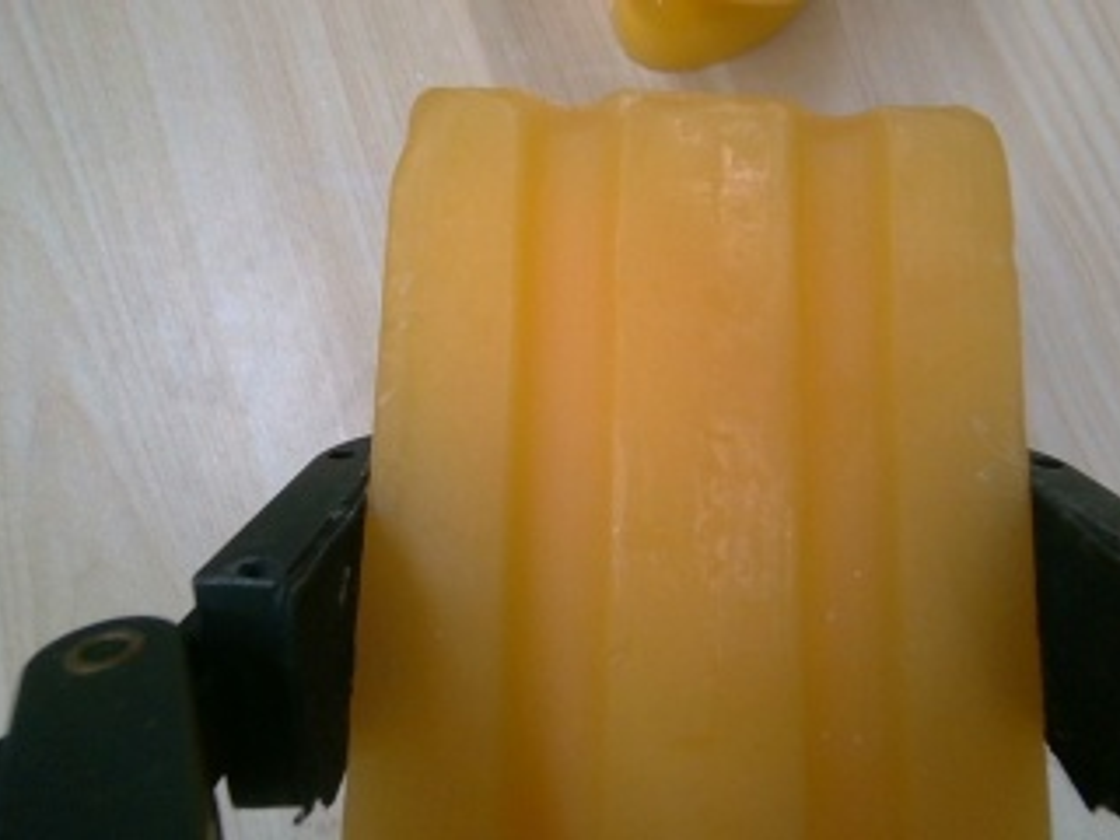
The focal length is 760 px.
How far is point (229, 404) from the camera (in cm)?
15.8
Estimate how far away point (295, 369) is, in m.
0.159
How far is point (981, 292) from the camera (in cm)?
7.9
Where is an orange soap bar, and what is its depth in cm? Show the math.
Pixel: (701, 642)
Opposite edges: (376, 465), (1023, 465)
Apparent size = 1023 - 376 = 647 px
True size ≈ 6.5 cm
Depth = focal length × true size / apparent size = 760 × 6.5 / 647 = 7.6 cm
